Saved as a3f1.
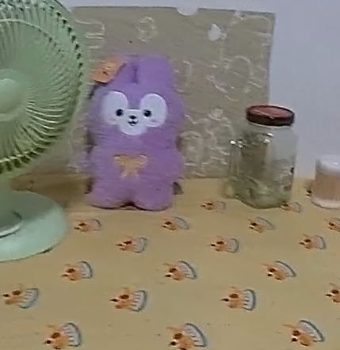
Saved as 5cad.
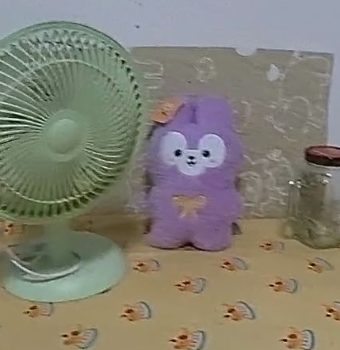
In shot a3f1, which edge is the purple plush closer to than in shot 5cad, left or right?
Left
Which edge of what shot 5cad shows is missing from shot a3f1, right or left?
Left
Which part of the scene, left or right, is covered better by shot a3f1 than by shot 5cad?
Right
